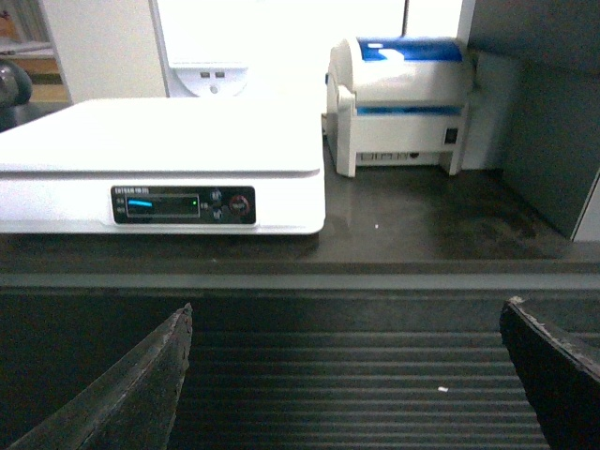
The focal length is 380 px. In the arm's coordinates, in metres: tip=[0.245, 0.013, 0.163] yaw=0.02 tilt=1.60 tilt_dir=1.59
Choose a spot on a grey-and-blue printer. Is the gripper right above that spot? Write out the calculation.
Grey-and-blue printer: at (403, 104)
Going straight down, the gripper lands: below the picture
Error right in the picture ≈ 0.107 m
Error up in the picture ≈ 0.420 m
Picture right, in the arm's axes = (cos(yaw), sin(yaw)) = (cos(0.02), sin(0.02)) = (1.000, 0.020)
Picture up, in the arm's axes = (-sin(yaw), cos(yaw)) = (-0.020, 1.000)
Move = error right × picture right + error up × picture up = 0.107 × (1.000, 0.020) + 0.420 × (-0.020, 1.000) = (0.099, 0.422) m
Target = tip + move = (0.245, 0.013) + (0.099, 0.422) = (0.344, 0.435) m
Distance to move = √(0.099² + 0.422²) = 0.433 m
Lined up (within 0.02 m)? 0.433 ≥ 0.02, so no
